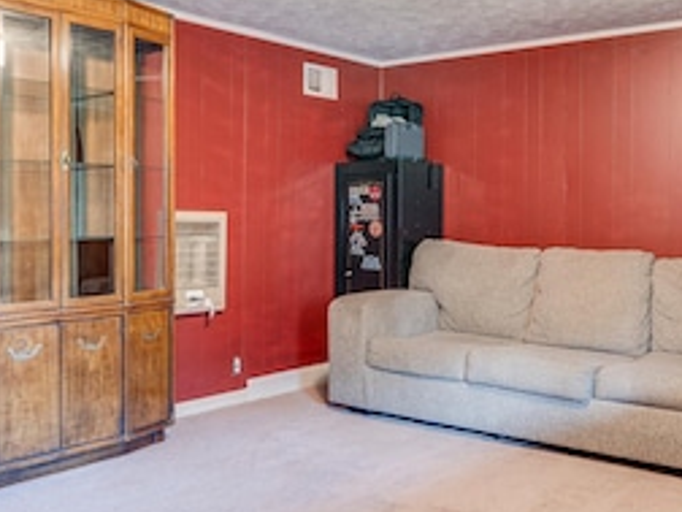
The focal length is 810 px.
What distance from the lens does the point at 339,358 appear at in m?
4.73

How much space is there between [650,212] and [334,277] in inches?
84.6

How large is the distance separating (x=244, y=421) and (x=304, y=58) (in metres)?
2.35

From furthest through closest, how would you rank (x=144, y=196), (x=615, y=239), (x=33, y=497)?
1. (x=615, y=239)
2. (x=144, y=196)
3. (x=33, y=497)

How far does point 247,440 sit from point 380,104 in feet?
8.40

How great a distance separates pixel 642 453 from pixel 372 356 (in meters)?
1.56

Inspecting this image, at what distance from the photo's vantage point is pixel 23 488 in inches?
140

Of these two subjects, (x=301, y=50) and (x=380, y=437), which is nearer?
(x=380, y=437)

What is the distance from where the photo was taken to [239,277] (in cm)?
500

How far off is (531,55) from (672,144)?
1094 millimetres

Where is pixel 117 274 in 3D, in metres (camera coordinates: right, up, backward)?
(-1.04, -0.08, -3.93)

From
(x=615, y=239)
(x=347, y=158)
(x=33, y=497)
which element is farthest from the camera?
(x=347, y=158)

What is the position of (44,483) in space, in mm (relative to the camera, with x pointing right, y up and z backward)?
(-1248, -958, -3610)

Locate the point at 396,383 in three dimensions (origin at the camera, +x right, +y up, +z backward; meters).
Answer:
(0.32, -0.69, -4.51)

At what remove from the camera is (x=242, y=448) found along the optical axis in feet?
13.2

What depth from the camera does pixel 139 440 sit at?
409cm

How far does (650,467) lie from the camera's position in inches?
144

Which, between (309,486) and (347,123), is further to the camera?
(347,123)

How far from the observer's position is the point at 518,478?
3.53 metres

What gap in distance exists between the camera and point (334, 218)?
5.63 m

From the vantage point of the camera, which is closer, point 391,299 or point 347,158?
point 391,299

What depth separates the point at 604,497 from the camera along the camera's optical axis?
3287 mm

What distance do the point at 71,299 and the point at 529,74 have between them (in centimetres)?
310
